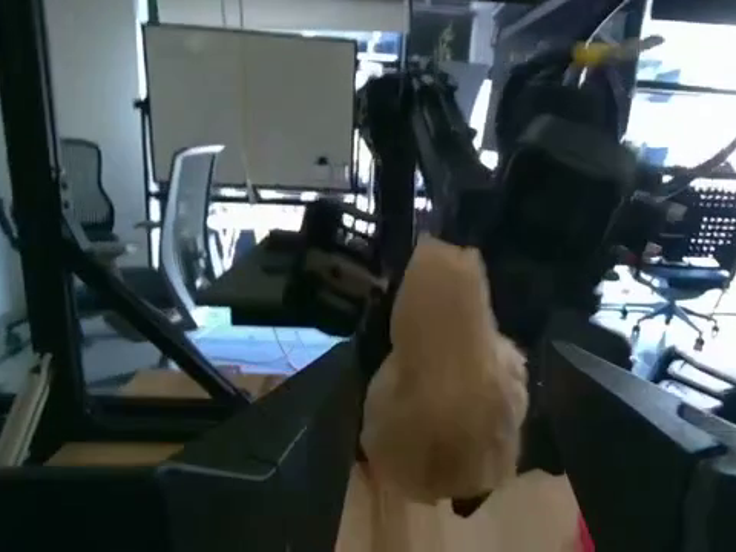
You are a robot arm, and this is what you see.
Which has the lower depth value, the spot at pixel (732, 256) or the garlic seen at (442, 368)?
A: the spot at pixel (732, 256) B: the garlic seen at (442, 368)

B

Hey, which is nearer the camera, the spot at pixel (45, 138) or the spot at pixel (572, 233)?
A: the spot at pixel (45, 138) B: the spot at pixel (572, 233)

B

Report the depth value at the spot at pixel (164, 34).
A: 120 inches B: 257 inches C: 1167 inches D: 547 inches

A

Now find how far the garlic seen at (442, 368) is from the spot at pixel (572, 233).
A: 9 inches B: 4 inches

B

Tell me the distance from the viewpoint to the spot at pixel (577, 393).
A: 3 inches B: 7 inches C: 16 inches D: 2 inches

A

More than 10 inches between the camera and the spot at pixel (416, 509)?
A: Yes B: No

A

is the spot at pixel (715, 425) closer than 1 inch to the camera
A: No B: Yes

A

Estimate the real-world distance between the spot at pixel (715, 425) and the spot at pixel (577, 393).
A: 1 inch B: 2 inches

A

